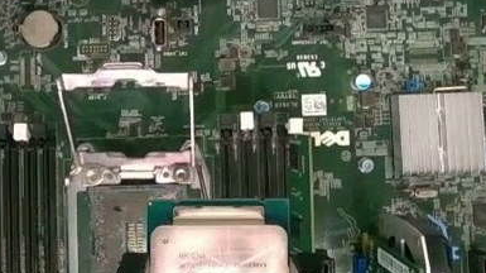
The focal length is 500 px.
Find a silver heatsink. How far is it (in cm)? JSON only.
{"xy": [441, 138], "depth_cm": 25.4}
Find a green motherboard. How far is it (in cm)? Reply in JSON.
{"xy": [306, 62], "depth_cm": 26.8}
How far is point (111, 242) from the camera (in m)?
0.261
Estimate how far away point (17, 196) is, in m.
0.264
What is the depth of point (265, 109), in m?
0.259
